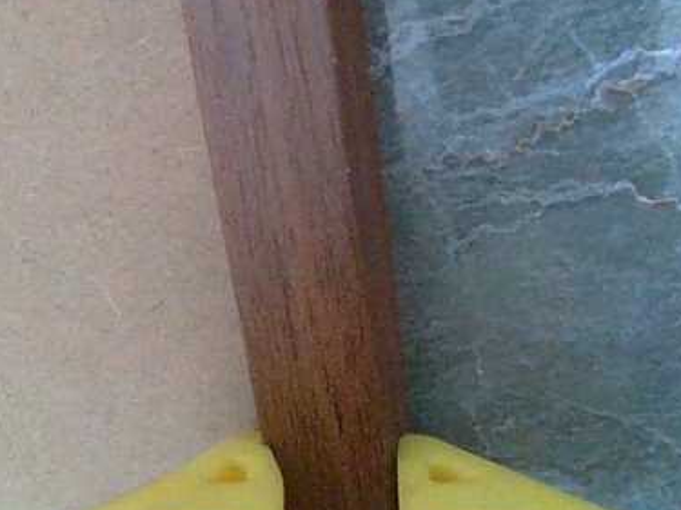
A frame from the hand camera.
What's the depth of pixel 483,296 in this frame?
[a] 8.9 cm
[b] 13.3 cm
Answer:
[a]
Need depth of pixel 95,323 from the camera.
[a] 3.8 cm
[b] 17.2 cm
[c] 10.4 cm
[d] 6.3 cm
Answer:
[c]
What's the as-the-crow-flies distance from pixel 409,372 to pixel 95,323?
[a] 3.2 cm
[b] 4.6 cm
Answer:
[b]
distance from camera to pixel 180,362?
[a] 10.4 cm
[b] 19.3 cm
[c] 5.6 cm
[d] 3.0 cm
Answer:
[a]
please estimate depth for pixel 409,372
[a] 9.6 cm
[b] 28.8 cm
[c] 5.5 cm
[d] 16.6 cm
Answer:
[a]
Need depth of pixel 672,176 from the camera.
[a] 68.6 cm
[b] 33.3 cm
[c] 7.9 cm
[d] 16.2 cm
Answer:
[c]
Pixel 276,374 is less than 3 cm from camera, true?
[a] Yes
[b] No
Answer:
[b]
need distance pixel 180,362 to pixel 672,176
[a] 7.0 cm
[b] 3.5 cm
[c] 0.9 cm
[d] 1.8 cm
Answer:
[a]
